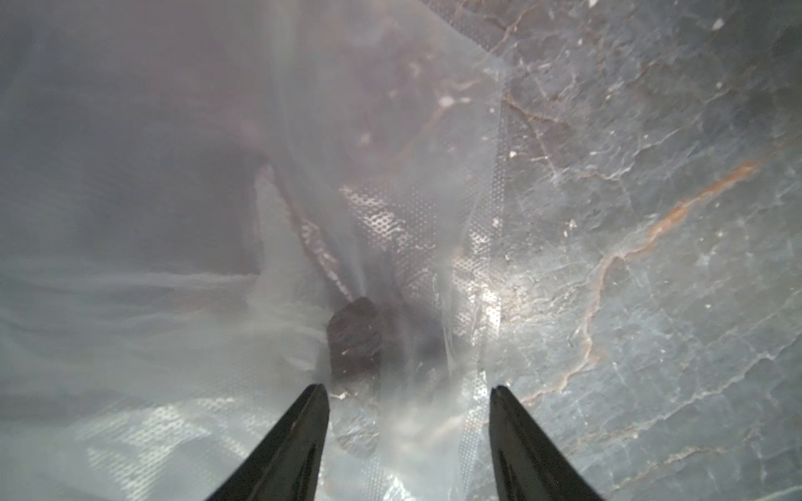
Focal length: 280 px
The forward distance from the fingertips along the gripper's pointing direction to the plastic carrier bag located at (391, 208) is 0.038 m.
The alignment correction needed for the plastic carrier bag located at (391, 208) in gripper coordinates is 0.005 m to the left and 0.051 m up.
